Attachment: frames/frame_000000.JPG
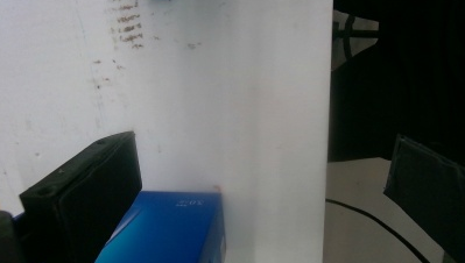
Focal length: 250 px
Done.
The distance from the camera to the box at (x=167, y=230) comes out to 27.6 centimeters.
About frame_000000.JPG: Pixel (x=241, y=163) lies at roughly 33.7 centimeters from the camera.
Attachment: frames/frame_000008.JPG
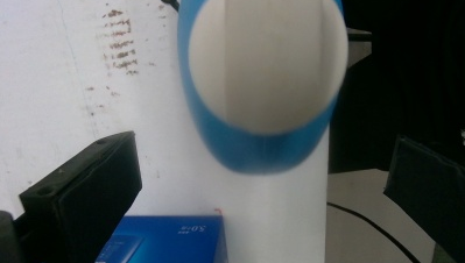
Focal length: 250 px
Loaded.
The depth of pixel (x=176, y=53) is 29.3 centimeters.
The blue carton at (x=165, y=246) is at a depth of 29.9 centimeters.
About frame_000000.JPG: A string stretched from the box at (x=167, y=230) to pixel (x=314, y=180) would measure 19.3 centimeters.
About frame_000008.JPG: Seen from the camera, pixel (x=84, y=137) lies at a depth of 33.3 centimeters.
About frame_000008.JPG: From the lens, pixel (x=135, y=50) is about 29.5 centimeters away.
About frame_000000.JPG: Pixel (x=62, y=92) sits 34.3 centimeters from the camera.
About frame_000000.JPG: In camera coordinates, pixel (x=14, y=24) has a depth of 32.6 centimeters.
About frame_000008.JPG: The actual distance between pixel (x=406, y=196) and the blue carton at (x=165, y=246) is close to 28.1 centimeters.
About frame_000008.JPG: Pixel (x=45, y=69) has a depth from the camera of 31.1 centimeters.
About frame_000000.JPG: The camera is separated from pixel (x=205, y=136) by 33.3 centimeters.
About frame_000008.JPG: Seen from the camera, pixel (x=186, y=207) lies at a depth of 35.1 centimeters.
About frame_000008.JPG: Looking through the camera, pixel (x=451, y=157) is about 6.9 centimeters away.
